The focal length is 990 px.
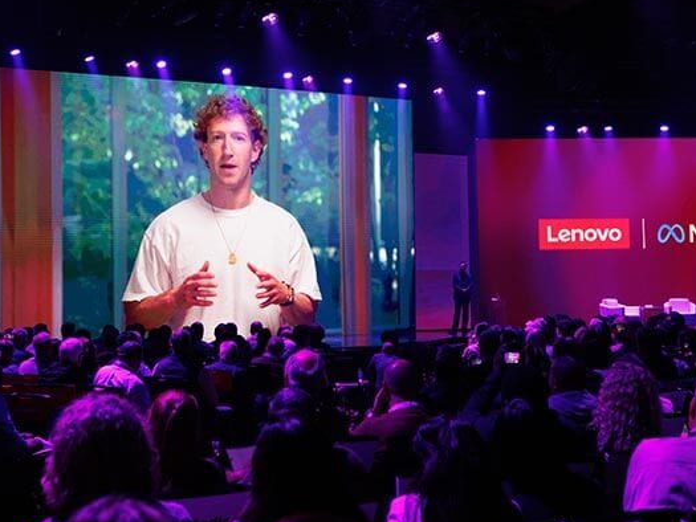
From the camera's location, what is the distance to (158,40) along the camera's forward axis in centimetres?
1426

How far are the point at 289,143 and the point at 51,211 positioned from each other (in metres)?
3.77

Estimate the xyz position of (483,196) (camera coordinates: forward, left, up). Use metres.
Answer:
(18.18, -2.48, 1.18)

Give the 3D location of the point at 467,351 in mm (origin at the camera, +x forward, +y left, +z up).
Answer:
(8725, -1048, -798)

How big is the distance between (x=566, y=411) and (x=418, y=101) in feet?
42.4

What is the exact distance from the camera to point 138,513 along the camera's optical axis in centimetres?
128

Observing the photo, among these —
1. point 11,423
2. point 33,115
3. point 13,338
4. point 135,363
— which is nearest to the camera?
point 11,423

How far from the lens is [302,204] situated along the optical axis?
1532 centimetres

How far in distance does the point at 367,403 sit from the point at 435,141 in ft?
35.3

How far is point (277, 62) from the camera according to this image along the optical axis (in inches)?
601

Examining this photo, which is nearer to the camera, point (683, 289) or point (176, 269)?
point (176, 269)

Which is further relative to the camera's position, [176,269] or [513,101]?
[513,101]

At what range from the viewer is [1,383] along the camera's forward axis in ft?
23.1

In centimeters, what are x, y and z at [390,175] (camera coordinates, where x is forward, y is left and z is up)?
(1610, -69, 139)

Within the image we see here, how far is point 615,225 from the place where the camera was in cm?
1842

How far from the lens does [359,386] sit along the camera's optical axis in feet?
24.3

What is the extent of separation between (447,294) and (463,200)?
175 cm

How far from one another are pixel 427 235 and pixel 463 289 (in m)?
1.17

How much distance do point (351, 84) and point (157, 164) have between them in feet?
12.0

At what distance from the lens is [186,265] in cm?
1422

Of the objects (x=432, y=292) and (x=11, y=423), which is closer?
(x=11, y=423)

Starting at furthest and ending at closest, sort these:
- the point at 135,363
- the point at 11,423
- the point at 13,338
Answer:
the point at 13,338
the point at 135,363
the point at 11,423

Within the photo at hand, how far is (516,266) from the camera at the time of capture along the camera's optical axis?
59.4 ft
